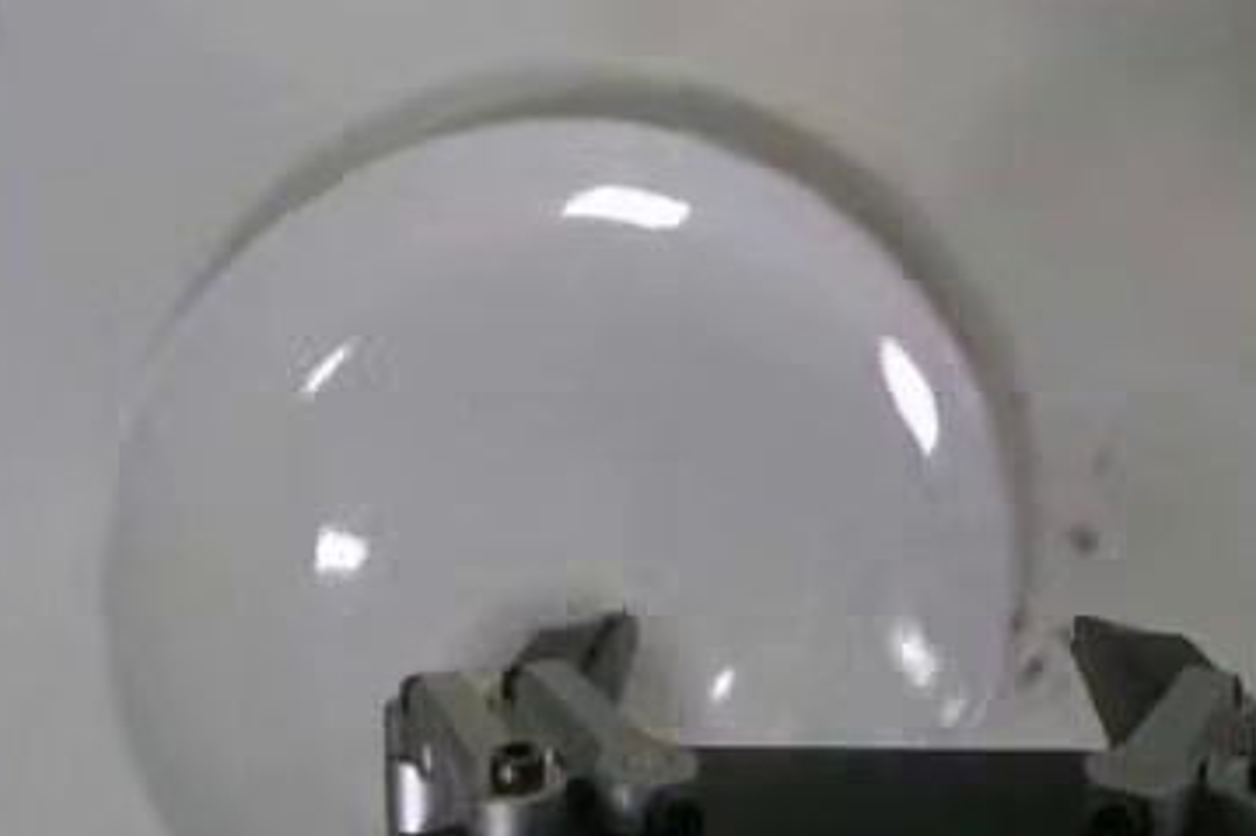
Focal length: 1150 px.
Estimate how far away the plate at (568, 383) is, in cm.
39.2
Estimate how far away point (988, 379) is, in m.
0.451
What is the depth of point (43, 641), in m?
0.392
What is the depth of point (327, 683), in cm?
40.2
